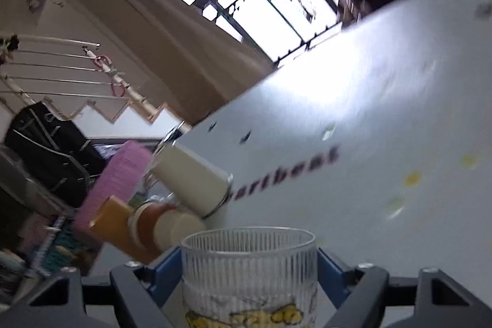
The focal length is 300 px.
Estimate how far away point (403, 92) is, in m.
0.266
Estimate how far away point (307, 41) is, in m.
2.346
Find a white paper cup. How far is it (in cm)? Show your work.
Pixel: (202, 186)
Endpoints: (177, 198), (201, 157)
Span in pixels = √((201 - 177)² + (198 - 157)²) = 48 px
Real span ≈ 6.3 cm
Distance = focal length × real span / span in pixels = 300 × 6.3 / 48 = 39.4 cm
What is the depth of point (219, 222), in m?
0.359
